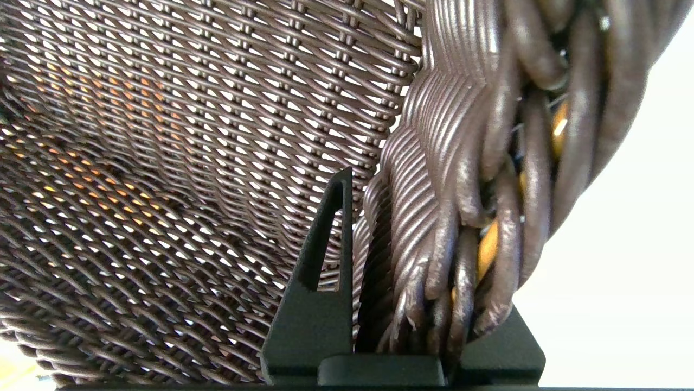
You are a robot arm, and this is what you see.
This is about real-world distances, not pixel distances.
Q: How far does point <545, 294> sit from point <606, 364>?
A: About 7.2 centimeters.
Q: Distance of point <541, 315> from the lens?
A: About 29.2 centimeters.
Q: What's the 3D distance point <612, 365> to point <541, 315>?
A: About 6.0 centimeters.
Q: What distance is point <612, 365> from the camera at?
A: About 27.5 centimeters.
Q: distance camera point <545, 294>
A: About 28.3 centimeters.
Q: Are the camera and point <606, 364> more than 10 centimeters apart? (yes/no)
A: Yes.
